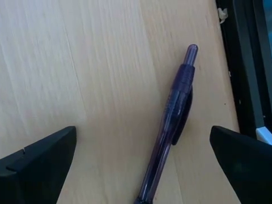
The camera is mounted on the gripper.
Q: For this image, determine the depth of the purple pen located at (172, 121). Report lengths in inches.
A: Its depth is about 4.2 inches.
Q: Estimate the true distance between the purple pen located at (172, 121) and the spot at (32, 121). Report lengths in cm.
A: Just about 8.0 centimeters.
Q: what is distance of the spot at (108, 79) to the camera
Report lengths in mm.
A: Somewhere near 107 millimeters.
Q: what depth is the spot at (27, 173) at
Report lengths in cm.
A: Roughly 6.0 centimeters from the viewpoint.
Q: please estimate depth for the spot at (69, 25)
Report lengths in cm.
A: Roughly 10.3 centimeters from the viewpoint.
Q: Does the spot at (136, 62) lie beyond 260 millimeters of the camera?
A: No.
